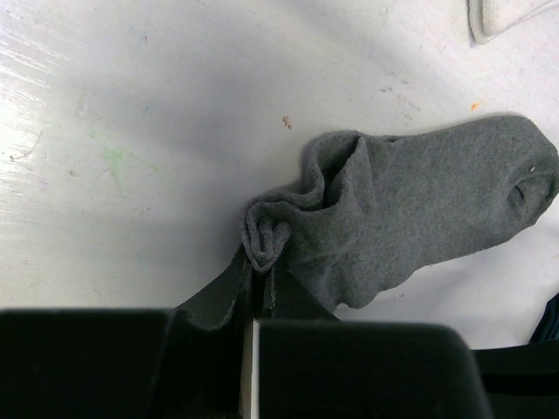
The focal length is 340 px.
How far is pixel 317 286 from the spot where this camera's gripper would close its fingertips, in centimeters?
3.7

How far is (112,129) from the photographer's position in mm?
109

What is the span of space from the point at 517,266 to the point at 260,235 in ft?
0.788

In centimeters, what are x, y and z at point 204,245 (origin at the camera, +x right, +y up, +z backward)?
(-3.1, -1.4, -14.3)

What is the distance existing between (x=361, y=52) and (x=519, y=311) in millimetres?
304

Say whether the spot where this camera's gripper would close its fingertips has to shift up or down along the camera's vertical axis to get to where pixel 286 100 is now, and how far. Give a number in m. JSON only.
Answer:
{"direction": "up", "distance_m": 0.060}

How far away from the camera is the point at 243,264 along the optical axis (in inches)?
4.54

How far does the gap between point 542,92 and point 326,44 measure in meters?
0.148

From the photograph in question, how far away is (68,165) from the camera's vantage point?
0.109 metres

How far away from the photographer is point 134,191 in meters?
0.121

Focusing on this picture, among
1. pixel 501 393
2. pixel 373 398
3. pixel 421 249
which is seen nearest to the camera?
pixel 373 398

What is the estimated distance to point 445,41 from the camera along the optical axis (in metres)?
0.149

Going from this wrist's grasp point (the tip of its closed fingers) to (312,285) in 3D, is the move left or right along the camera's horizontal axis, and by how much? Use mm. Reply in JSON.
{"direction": "right", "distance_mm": 22}

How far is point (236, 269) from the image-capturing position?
110 millimetres

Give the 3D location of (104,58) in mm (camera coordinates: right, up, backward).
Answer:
(-52, 45, -100)

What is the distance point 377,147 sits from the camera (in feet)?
0.503

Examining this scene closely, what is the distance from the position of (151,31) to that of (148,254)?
0.079 metres

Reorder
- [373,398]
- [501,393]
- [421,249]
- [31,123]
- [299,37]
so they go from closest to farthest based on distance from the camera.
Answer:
[373,398], [31,123], [299,37], [501,393], [421,249]

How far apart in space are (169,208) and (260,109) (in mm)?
50

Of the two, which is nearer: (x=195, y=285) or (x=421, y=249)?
(x=195, y=285)

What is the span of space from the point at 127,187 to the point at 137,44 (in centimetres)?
4.7

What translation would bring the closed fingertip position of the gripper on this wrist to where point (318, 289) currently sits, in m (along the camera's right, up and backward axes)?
(0.026, -0.021, -0.020)

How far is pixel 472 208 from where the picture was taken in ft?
0.647

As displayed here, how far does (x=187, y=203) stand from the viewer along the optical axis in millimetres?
132

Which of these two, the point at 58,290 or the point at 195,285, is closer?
the point at 58,290

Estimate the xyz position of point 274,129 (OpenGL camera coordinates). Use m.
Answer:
(-0.001, 0.032, -0.133)

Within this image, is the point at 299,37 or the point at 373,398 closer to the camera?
the point at 373,398
